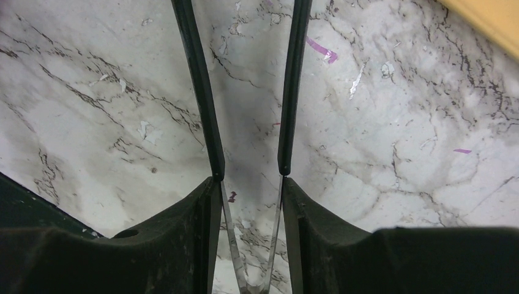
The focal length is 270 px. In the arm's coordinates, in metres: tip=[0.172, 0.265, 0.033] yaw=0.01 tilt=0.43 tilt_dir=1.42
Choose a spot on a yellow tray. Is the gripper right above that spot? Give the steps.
Yellow tray: at (492, 15)
Going straight down, the gripper lands at: (250, 164)
Error right in the image ≈ 0.124 m
Error up in the image ≈ 0.083 m
Image right, in the arm's axes = (cos(yaw), sin(yaw)) = (cos(0.01), sin(0.01)) = (1.000, 0.010)
Image up, in the arm's axes = (-sin(yaw), cos(yaw)) = (-0.010, 1.000)
Move = error right × image right + error up × image up = 0.124 × (1.000, 0.010) + 0.083 × (-0.010, 1.000) = (0.123, 0.084) m
New position = tip + move = (0.172, 0.265) + (0.123, 0.084) = (0.295, 0.349) m
Distance to move = √(0.123² + 0.084²) = 0.149 m
Lined up (within 0.02 m)? 0.149 ≥ 0.02, so no
